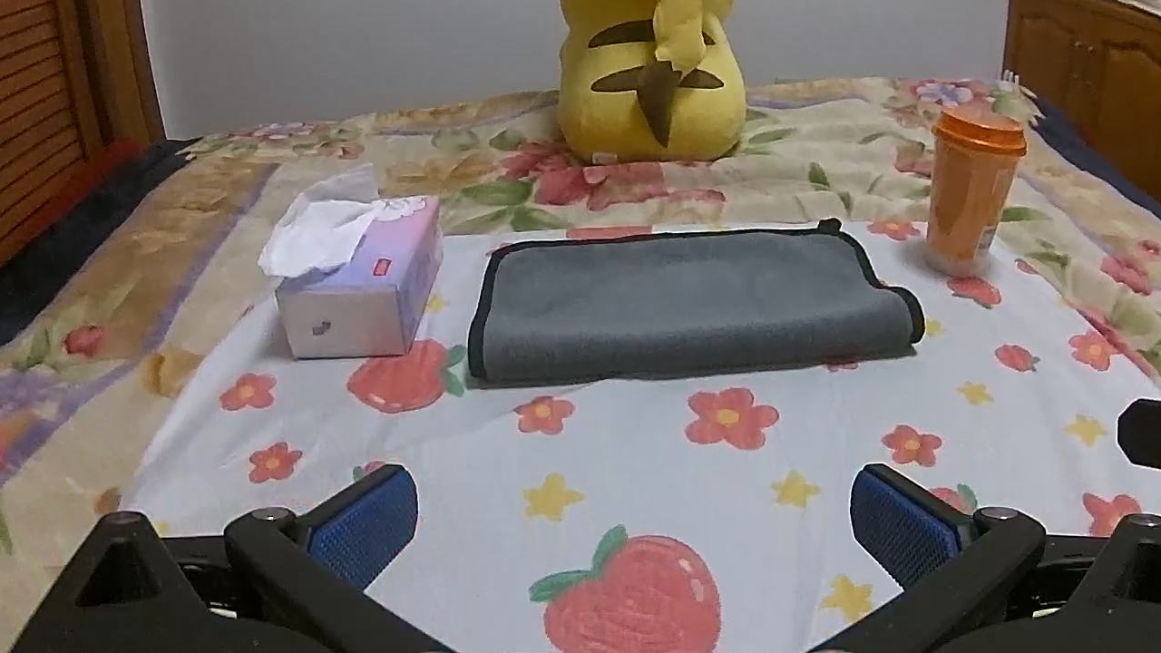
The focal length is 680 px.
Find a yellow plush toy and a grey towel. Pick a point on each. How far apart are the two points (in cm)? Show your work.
Yellow plush toy: at (651, 24), depth ≈ 73.2 cm
Grey towel: at (687, 305), depth ≈ 46.6 cm
Gap in the image plane ≈ 33.1 cm
Depth gap = 73.2 - 46.6 = 26.6 cm
Total distance = √(gap in the image plane² + depth gap²) = √(33.1² + 26.6²) = 42.5 cm
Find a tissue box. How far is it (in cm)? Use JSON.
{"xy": [361, 277], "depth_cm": 41.5}
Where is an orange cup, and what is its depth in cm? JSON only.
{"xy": [973, 191], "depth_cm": 49.3}
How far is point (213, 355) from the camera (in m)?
0.425
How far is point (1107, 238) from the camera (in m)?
0.652
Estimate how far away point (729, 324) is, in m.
0.433
